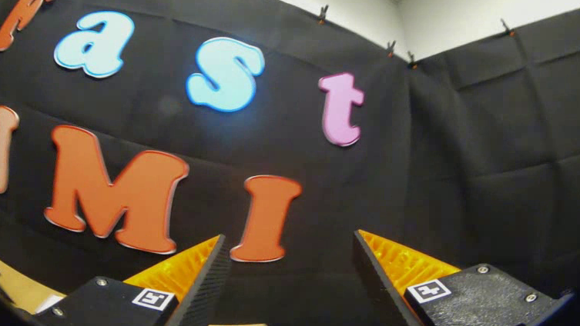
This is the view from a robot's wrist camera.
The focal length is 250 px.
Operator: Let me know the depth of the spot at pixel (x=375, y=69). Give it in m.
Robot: 0.909 metres.
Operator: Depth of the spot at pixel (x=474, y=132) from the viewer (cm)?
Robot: 71.0 centimetres.
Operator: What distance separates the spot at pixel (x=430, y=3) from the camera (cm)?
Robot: 112.5 centimetres.
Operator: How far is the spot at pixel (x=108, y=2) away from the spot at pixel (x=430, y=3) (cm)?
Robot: 178.8 centimetres.
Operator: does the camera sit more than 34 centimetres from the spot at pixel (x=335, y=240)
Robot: Yes.
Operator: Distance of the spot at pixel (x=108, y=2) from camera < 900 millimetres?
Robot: Yes.
